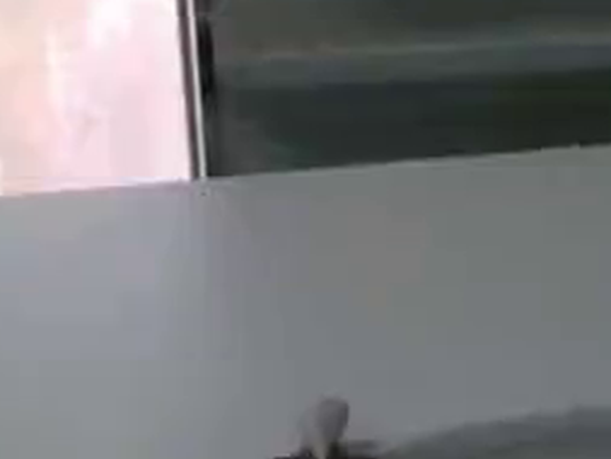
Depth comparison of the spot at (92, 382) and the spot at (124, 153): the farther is the spot at (124, 153).
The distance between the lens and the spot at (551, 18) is 114.1 centimetres.
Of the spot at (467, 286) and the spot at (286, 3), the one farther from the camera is the spot at (286, 3).
